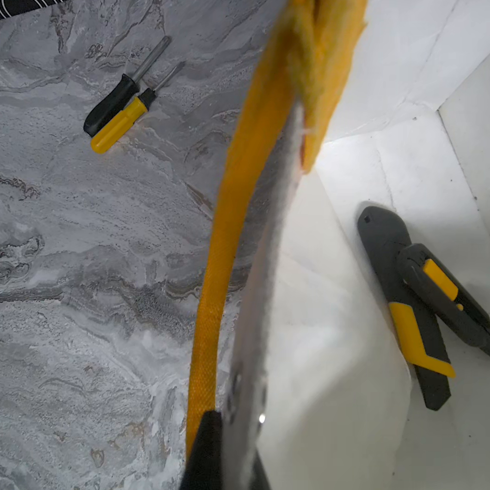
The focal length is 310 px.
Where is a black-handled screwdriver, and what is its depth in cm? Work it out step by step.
Location: (118, 97)
Edge pixels: (86, 133), (170, 38)
Size in pixels = sqrt((170 - 86)**2 + (133 - 38)**2) = 127 px
Real size ~ 14.4 cm
Distance from the camera = focal length * real size / size in pixels = 310 * 14.4 / 127 = 35.1 cm
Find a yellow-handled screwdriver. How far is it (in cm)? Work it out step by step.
Location: (118, 126)
Edge pixels: (93, 150), (183, 61)
Size in pixels = sqrt((183 - 93)**2 + (150 - 61)**2) = 127 px
Real size ~ 14.2 cm
Distance from the camera = focal length * real size / size in pixels = 310 * 14.2 / 127 = 34.7 cm
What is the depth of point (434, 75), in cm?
22.2
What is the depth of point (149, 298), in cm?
31.5
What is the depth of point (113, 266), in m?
0.329
